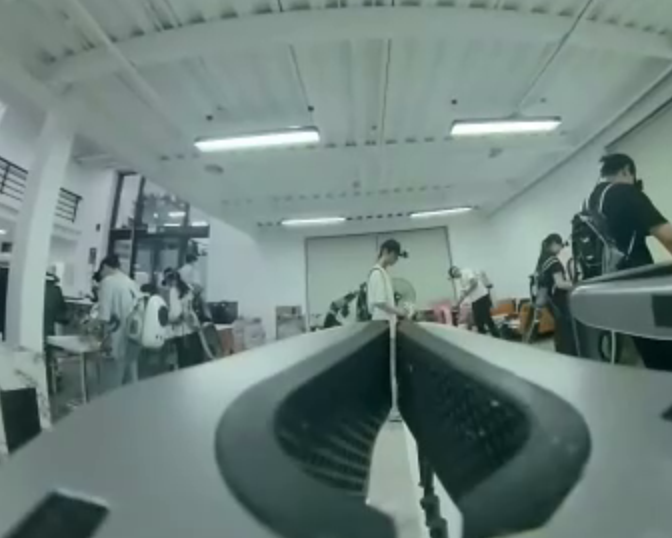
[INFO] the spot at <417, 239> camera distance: 580.8 cm
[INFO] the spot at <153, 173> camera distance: 355.8 cm
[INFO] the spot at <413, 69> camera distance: 207.8 cm
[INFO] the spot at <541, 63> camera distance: 182.8 cm
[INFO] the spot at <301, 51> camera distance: 189.7 cm
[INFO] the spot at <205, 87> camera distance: 230.7 cm
